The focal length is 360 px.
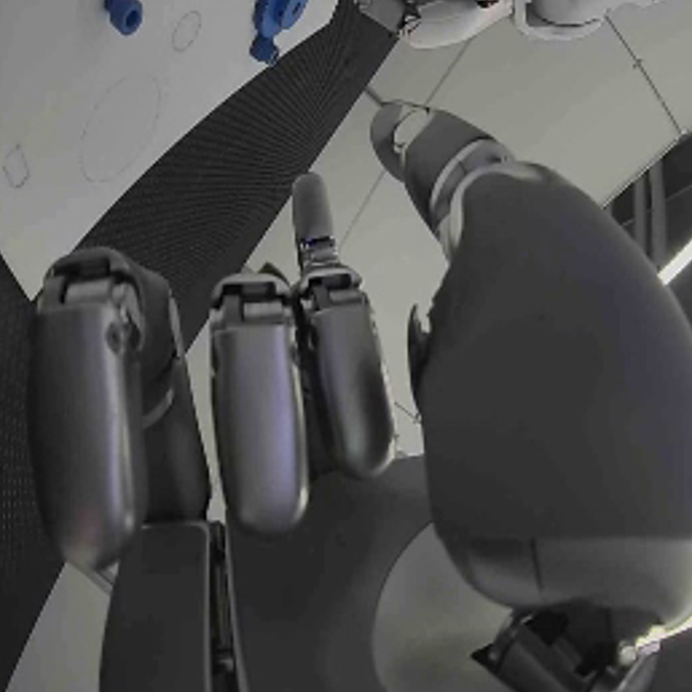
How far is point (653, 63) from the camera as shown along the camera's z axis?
34.81 inches

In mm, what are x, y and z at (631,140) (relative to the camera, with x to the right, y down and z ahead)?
(1177, -640, 1082)

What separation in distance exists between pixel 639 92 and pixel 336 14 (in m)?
1.38

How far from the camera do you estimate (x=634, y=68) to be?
93.6cm

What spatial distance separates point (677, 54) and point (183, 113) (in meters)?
1.64

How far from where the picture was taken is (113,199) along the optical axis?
0.764 feet

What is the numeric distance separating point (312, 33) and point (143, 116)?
0.29 meters

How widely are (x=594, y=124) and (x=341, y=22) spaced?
4.074ft

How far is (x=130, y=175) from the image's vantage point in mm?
236

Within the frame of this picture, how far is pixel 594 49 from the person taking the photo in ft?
3.16

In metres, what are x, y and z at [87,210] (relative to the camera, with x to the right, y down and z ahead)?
(-0.180, -0.063, 0.210)

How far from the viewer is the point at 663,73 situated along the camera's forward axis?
87.9cm

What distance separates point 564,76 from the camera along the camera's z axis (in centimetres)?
105.9

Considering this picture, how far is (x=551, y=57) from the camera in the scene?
3.402ft

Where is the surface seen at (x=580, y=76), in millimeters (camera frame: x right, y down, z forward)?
(903, -817, 1036)

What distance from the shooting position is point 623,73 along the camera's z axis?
965 mm
